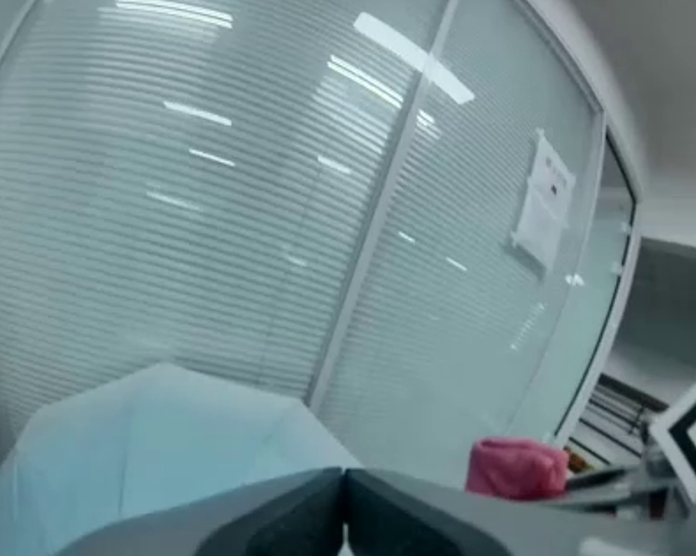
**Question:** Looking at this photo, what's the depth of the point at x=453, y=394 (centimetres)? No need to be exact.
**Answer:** 100

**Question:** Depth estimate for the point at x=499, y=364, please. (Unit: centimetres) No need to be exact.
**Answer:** 109

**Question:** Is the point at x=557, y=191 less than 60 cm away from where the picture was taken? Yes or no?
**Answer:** no

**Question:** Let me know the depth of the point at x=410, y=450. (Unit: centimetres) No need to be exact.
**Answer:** 96

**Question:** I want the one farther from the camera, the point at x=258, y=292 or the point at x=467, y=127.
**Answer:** point at x=467, y=127

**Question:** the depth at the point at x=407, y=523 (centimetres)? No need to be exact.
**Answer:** 5

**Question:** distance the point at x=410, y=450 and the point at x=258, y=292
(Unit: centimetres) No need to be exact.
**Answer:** 90

